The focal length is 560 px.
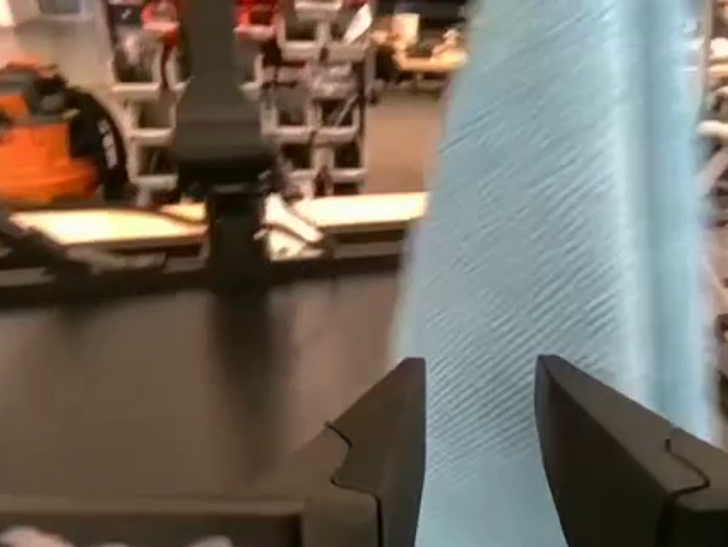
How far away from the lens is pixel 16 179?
2.369 m

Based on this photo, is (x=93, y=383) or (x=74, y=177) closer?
(x=93, y=383)

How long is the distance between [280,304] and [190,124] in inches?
6.69

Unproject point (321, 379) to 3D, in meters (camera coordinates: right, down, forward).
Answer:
(-0.032, 0.081, 0.426)

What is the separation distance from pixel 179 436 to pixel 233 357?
83 millimetres

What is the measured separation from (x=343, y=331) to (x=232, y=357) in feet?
0.303

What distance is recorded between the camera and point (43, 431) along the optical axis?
382 mm

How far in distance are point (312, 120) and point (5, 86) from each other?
1207 millimetres

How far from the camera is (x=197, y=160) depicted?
1.594 feet

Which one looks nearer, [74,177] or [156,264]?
[156,264]

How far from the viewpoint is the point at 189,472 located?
13.89 inches

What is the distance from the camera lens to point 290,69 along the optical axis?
2089mm

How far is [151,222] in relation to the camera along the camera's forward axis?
2.042 feet

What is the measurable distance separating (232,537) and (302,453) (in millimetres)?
32

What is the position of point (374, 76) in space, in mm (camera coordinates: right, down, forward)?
(44, -749, 2122)

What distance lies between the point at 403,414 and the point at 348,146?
7.313ft

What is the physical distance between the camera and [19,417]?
15.46 inches

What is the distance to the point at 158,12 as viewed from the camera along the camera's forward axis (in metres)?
1.888

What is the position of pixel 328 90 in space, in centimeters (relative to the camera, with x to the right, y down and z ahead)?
(-13.0, -69.0, 212.0)

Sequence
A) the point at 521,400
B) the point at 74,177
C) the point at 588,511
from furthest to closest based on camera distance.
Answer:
the point at 74,177 → the point at 521,400 → the point at 588,511

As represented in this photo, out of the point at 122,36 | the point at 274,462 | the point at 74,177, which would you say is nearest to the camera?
the point at 274,462

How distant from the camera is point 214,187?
0.515 metres

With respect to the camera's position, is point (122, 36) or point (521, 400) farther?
point (122, 36)
